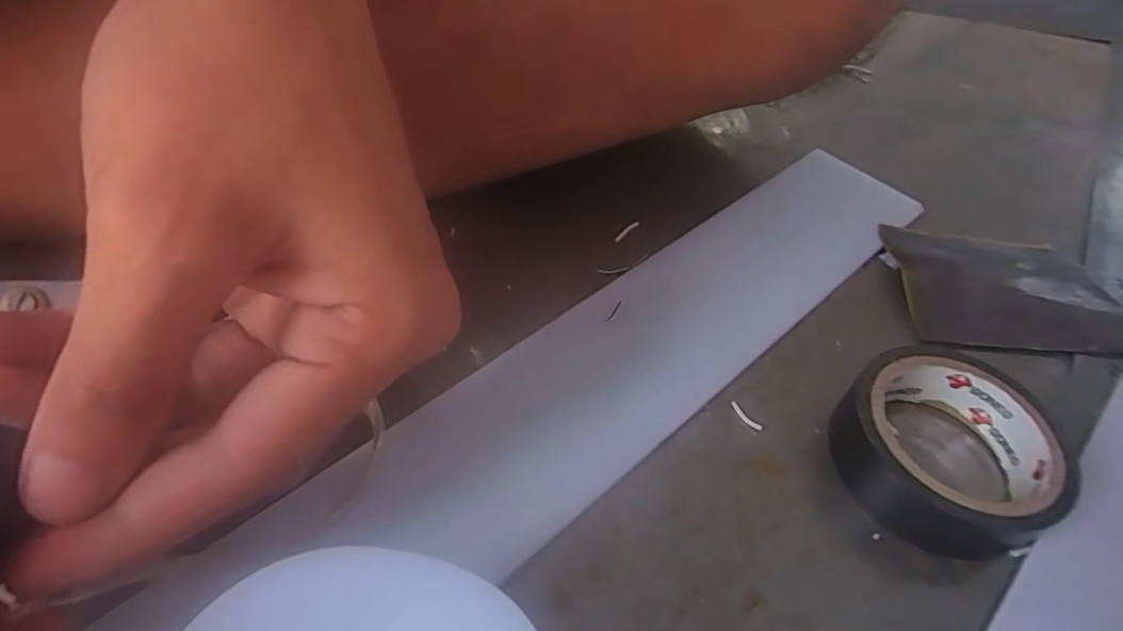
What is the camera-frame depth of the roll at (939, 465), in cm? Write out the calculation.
Edge pixels: (831, 458), (1073, 458)
Real size across the line of sight ~ 6.5 cm
Size in the image = 1073 - 831 = 242 px
Focal length ~ 650 px
Distance from the camera = focal length * real size / size in the image = 650 * 6.5 / 242 = 17.5 cm
